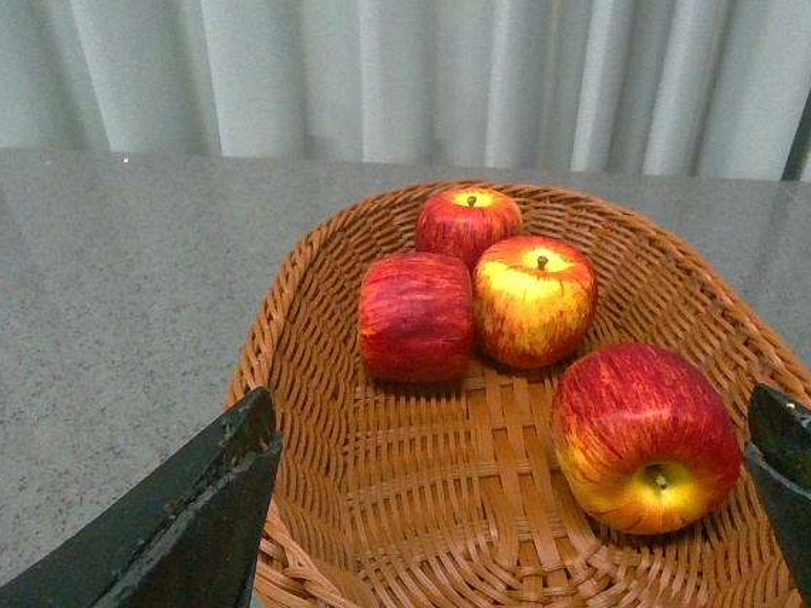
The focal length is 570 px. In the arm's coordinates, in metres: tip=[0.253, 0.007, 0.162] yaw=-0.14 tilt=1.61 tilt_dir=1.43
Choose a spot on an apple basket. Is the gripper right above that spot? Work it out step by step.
Apple basket: at (423, 494)
Where the gripper would land: below the image
Gap right in the image: about -0.015 m
Gap up in the image: about 0.095 m
Image right, in the arm's axes = (cos(yaw), sin(yaw)) = (cos(-0.14), sin(-0.14)) = (0.990, -0.140)
Image up, in the arm's axes = (-sin(yaw), cos(yaw)) = (0.140, 0.990)
Move = gap right * image right + gap up * image up = -0.015 * (0.990, -0.140) + 0.095 * (0.140, 0.990) = (-0.002, 0.096) m
Target = tip + move = (0.253, 0.007) + (-0.002, 0.096) = (0.251, 0.103) m
Length of the move = sqrt((-0.002)^2 + 0.096^2) = 0.096 m
Lined up (within 0.02 m)? 0.096 >= 0.02, so no
